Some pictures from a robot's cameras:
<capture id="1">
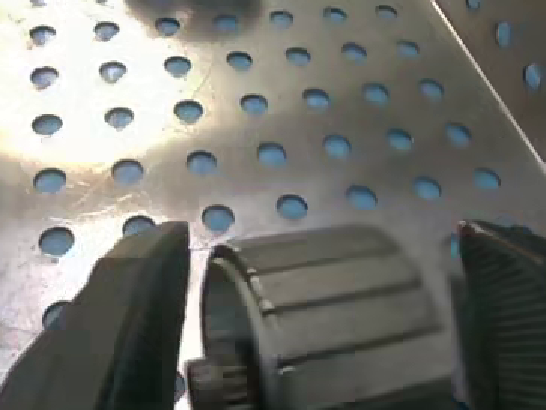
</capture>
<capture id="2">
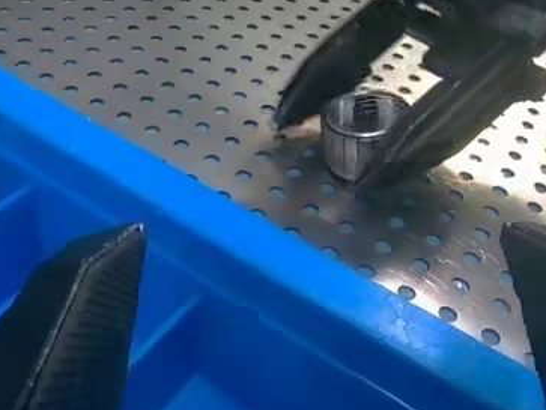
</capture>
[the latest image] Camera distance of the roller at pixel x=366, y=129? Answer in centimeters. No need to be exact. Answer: Along the camera's viewing axis, the roller at pixel x=366, y=129 is 24 centimetres out.
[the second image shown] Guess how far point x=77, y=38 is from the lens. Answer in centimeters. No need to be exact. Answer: The camera depth at point x=77, y=38 is 30 centimetres.
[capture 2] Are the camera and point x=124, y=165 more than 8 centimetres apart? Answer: Yes
